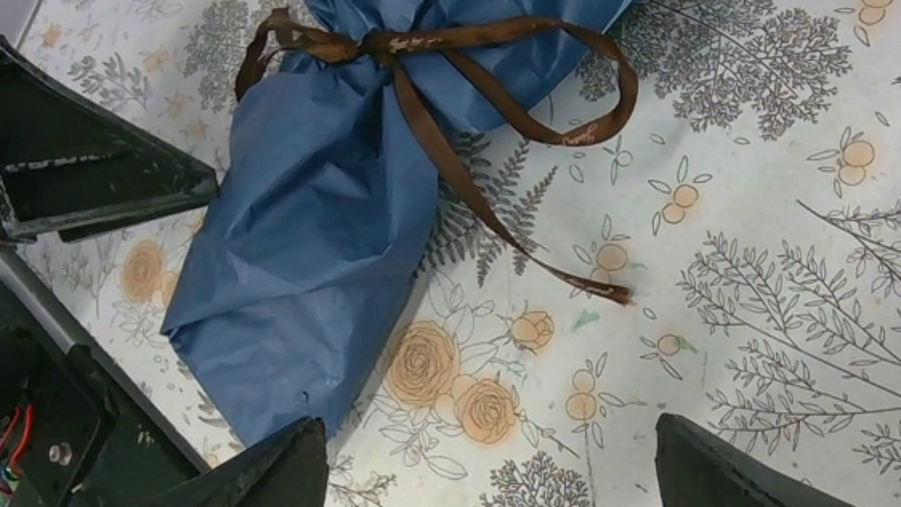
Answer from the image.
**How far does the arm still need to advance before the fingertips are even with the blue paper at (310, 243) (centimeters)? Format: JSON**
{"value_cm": 12.2}

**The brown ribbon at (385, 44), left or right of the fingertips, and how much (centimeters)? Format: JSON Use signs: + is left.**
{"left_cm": 4.3}

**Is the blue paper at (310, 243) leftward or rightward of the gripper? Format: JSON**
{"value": "left"}

